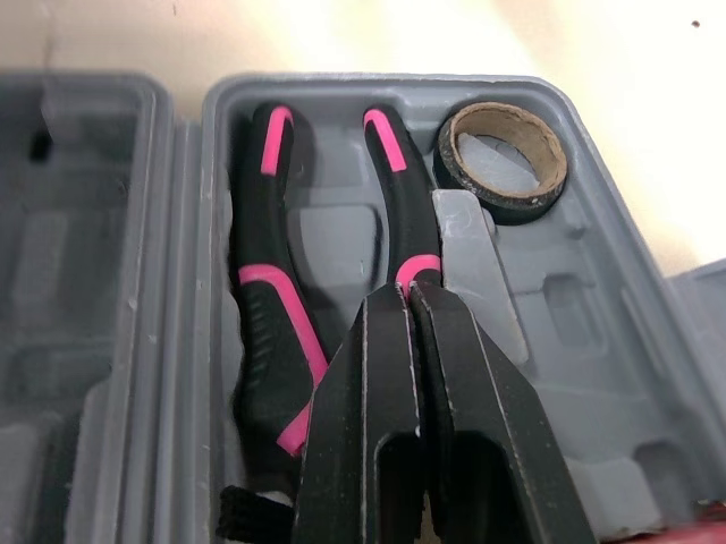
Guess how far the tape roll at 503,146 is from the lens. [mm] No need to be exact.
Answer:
145
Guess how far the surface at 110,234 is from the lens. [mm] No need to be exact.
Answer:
110
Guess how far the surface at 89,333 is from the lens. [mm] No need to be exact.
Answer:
99
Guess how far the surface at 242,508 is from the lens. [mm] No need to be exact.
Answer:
79
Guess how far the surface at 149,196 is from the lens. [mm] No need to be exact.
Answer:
106
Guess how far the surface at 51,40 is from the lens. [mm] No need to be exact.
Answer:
158
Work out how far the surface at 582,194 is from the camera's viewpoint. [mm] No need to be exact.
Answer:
135
